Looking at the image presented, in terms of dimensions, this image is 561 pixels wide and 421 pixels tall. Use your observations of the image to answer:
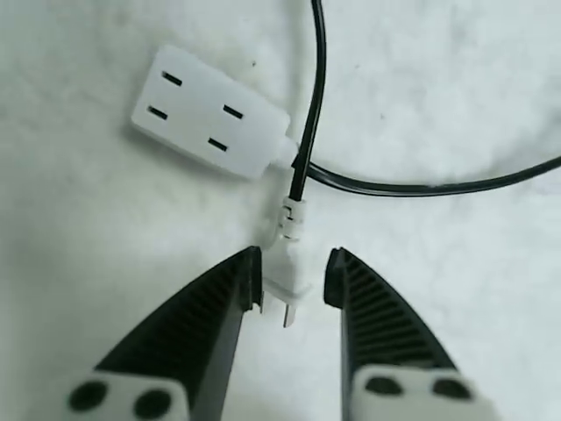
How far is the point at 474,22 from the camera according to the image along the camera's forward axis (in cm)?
12.9

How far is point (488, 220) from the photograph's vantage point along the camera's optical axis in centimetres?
14.8

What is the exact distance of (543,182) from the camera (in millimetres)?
143

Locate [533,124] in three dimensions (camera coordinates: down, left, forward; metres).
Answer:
(-0.030, -0.084, 0.137)

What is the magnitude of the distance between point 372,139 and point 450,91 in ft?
0.098

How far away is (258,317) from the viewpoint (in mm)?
166

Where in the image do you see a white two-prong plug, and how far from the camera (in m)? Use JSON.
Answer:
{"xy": [286, 282], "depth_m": 0.154}

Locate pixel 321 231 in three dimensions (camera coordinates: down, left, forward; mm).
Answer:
(8, -12, 153)

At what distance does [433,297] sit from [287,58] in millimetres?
107

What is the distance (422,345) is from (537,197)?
91mm

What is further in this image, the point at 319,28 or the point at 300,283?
the point at 300,283

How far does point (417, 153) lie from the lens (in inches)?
5.60

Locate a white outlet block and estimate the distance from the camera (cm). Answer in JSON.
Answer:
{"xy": [210, 115], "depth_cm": 13.0}

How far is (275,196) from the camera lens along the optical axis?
150 millimetres

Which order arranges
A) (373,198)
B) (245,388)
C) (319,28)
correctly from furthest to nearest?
1. (245,388)
2. (373,198)
3. (319,28)

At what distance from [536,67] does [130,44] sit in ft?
0.452

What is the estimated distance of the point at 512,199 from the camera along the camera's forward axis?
0.477ft

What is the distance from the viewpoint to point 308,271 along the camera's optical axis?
0.158m

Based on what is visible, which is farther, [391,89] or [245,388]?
[245,388]

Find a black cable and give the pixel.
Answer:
[318,89]
